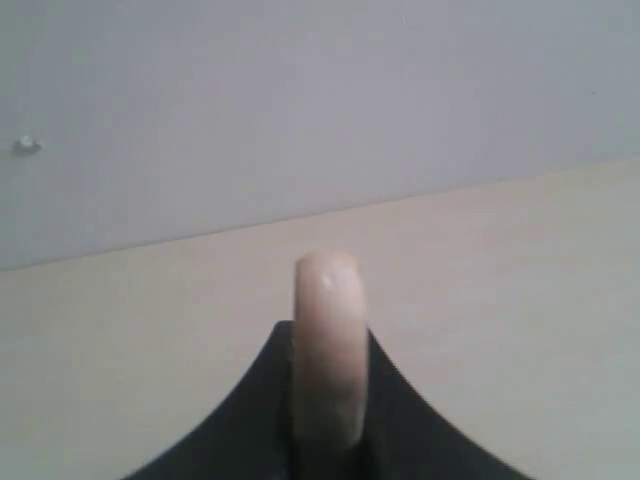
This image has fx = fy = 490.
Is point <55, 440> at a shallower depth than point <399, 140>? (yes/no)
yes
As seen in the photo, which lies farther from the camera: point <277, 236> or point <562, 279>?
Point <277, 236> is deeper.
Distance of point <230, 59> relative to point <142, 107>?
It's about 4 inches.
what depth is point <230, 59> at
That's 17 inches.
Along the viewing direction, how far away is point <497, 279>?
About 16 inches from the camera.
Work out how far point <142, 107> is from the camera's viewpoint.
The camera is 17 inches from point <142, 107>.
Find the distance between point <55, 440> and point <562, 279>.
Roughly 15 inches.
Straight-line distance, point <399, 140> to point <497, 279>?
Roughly 7 inches.
